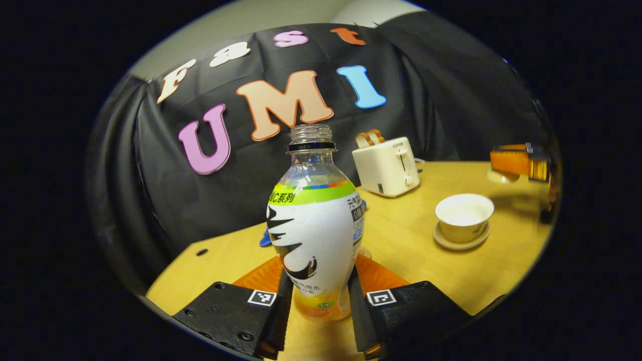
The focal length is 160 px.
Check whether the distance from the camera to the point at (315, 139) exceeds 7 inches. Answer yes or no.
Answer: No.
Who's farther from the camera here, the table at (426, 265) or the point at (199, 250)?
Answer: The point at (199, 250) is further away.
Next: the point at (449, 210) or the point at (346, 148), which is closer to the camera?
Answer: The nearer one is the point at (449, 210).
Does the point at (366, 246) sit beyond the 4 inches mark from the camera? Answer yes or no.
Answer: Yes.
depth from camera for the point at (212, 263)
Use inches.
Answer: Its depth is about 13.7 inches.
Say the depth of the point at (350, 201). Use inches.
Answer: Roughly 3.3 inches.
distance from the point at (199, 250) to the table at (426, 265)? Use inches.
Answer: Looks like 29.9 inches.
